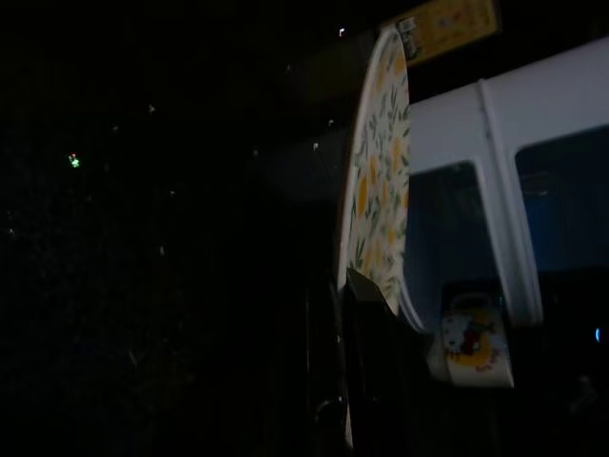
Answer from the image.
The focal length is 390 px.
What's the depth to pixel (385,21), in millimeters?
482 millimeters
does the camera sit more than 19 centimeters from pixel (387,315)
nope
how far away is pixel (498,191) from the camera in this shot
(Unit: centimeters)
27.7 centimeters
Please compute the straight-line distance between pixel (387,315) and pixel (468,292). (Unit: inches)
15.1 inches
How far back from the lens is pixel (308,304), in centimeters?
8.7 centimeters
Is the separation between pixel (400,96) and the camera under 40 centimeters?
yep
